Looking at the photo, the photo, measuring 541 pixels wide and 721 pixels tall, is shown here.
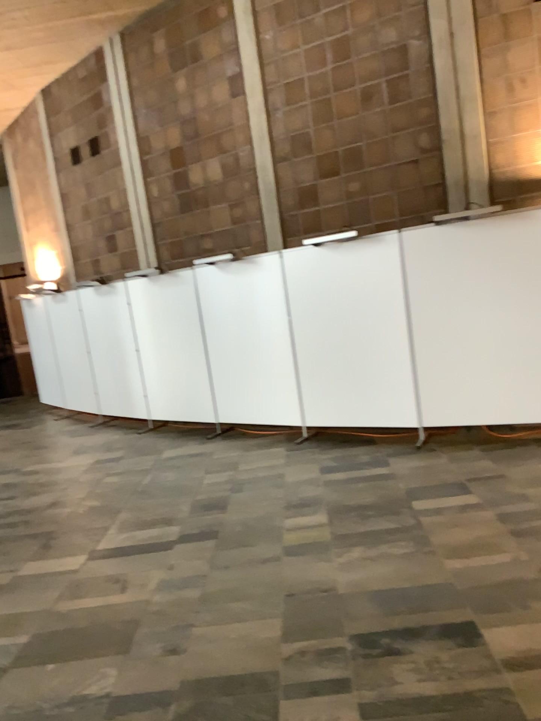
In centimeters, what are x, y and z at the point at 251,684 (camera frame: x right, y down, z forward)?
(-8, 139, 249)

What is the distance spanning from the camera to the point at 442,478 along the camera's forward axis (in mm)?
4473

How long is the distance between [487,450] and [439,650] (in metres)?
2.67

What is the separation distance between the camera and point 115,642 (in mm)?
2943

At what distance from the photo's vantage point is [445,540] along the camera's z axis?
138 inches

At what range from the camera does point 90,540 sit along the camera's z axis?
166 inches

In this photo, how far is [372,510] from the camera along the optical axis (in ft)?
13.4

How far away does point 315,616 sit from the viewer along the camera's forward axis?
2914 millimetres

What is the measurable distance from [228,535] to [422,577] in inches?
53.9

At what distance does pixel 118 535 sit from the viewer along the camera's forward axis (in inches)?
167

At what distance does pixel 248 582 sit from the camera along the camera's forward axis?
3.32 metres

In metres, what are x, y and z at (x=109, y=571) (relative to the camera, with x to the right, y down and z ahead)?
(-0.99, 1.37, 3.71)

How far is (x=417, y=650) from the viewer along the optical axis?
8.47ft

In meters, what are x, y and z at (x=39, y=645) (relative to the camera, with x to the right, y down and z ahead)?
(-1.17, 1.49, 3.02)
